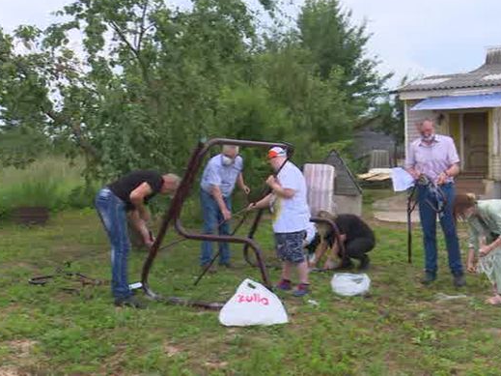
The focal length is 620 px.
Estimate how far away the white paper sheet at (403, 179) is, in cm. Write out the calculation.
Edge pixels: (401, 167), (401, 191)
True span ≈ 27.5 cm
Apparent span = 191 − 167 = 24 px
Distance from the camera = focal length × true span / apparent span = 620 × 27.5 / 24 = 710.4 cm
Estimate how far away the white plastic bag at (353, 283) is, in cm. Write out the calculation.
Edge pixels: (330, 283), (370, 285)
True span ≈ 37.8 cm
Apparent span = √((370 − 330)² + (285 − 283)²) = 40 px
Distance from the camera = focal length × true span / apparent span = 620 × 37.8 / 40 = 585.9 cm
